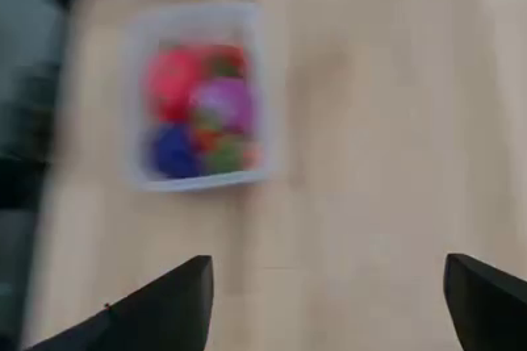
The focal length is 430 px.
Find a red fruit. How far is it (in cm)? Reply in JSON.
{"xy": [175, 67], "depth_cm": 35.3}
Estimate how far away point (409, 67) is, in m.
0.405
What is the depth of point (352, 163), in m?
0.381
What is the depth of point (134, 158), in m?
0.340
